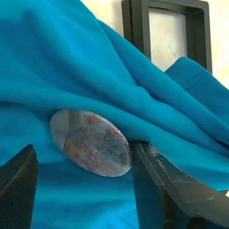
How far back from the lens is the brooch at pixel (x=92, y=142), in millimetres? About 145mm.
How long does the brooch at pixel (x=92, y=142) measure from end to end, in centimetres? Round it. My estimate is 4cm.
